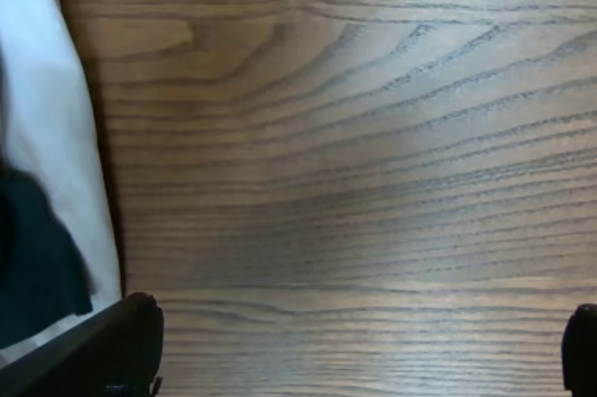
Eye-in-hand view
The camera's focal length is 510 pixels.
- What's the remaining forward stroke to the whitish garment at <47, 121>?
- 110 mm
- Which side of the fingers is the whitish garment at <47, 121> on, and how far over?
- left by 125 mm
